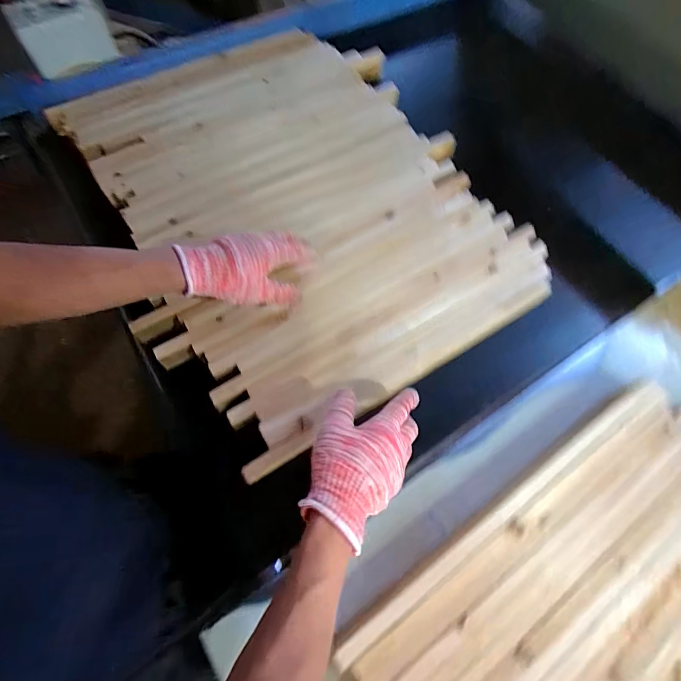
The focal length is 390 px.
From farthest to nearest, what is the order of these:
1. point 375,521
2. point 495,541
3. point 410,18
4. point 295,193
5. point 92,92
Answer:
point 410,18, point 92,92, point 295,193, point 375,521, point 495,541

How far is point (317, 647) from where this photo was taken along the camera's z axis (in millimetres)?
305

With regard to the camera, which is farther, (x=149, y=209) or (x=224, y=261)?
(x=149, y=209)

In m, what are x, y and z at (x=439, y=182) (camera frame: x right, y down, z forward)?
(0.164, -0.261, 0.643)

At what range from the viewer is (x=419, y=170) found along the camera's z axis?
2.142 ft

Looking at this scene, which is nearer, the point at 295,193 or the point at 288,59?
the point at 295,193

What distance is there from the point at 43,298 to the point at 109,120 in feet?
1.618

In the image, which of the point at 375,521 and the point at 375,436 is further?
the point at 375,521

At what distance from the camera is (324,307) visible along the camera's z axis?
0.535m

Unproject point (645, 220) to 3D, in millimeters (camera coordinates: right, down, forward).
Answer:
(829, -325, 1060)

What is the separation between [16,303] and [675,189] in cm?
140.6

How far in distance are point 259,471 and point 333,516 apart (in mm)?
151

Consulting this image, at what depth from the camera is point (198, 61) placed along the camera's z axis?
30.10 inches

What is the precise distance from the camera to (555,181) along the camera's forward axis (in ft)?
3.467

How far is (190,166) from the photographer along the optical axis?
63.1cm

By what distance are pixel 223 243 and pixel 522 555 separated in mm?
479

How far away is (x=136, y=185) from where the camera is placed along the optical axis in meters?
0.610

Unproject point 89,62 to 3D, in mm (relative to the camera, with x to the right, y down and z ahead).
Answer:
(-451, -501, 702)

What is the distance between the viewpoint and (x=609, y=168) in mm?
979

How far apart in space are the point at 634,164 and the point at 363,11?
0.779 meters

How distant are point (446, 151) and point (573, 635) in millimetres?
678

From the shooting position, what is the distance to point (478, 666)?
378 millimetres

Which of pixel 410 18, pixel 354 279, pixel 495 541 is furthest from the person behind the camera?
pixel 410 18
